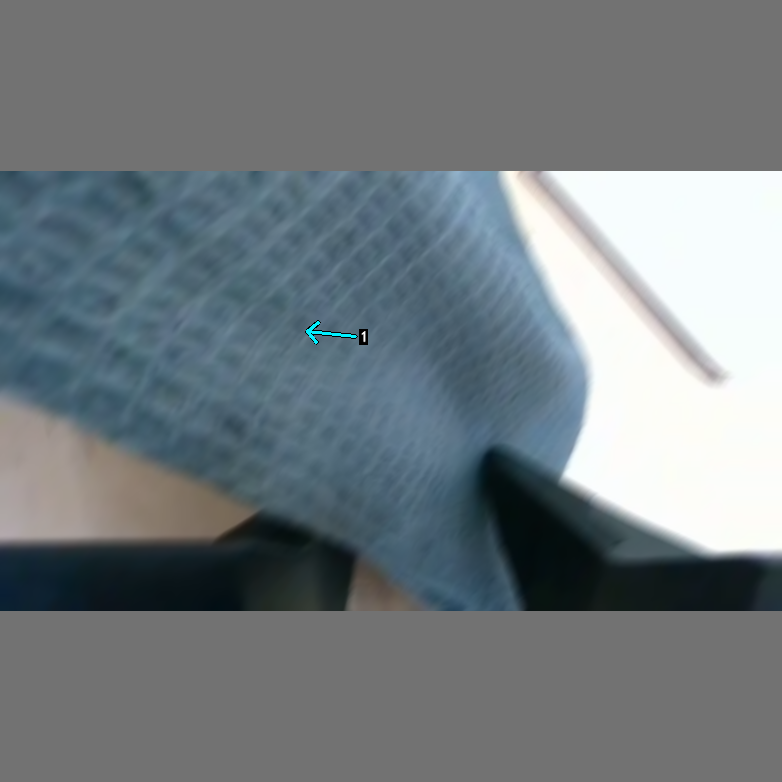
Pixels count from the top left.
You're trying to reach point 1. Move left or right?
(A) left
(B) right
A

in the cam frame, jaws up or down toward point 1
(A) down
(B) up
B

